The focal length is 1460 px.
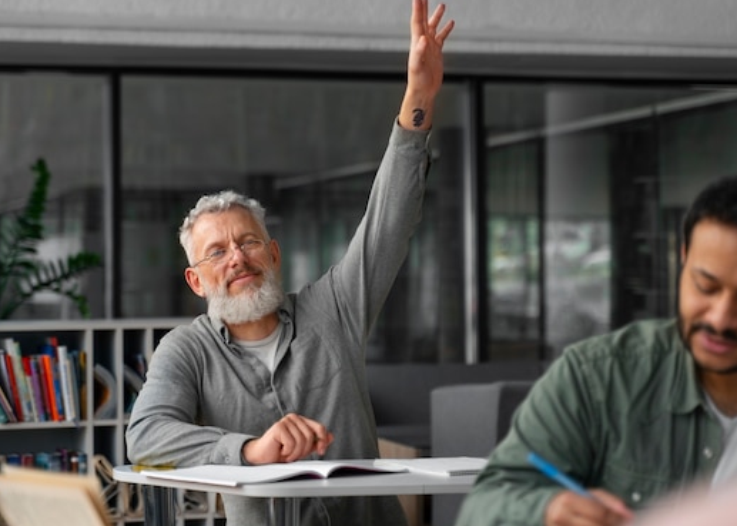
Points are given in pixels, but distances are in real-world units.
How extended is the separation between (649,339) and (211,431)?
1.46m

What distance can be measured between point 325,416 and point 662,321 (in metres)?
1.60

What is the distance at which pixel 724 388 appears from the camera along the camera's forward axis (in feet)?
6.79

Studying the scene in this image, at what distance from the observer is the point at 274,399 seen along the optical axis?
358 cm

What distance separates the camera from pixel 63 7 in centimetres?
656

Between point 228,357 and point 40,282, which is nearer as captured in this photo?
point 228,357

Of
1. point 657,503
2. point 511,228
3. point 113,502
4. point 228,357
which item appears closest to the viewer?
point 657,503

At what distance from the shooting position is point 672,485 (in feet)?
6.85

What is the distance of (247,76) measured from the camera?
24.6 feet

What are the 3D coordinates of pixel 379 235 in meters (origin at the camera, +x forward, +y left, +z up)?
(3.86, -0.03, 0.07)

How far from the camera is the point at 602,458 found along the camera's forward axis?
2.11 meters

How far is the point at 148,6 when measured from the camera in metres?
6.70

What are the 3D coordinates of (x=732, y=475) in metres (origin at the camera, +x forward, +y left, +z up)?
(2.10, -0.52, -0.30)

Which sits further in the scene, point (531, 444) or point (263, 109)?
point (263, 109)

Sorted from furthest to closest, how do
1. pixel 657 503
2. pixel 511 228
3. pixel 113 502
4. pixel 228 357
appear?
pixel 511 228 → pixel 113 502 → pixel 228 357 → pixel 657 503

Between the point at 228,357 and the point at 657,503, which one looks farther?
the point at 228,357

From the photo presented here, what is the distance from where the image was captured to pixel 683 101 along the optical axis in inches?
321

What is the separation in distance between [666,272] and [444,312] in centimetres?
130

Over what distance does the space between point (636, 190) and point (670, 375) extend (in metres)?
6.19

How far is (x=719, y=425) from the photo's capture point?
2077 mm

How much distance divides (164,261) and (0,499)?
16.7 ft

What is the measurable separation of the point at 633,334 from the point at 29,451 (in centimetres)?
496

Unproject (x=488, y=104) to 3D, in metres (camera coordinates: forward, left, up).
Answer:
(7.92, -0.65, 0.86)
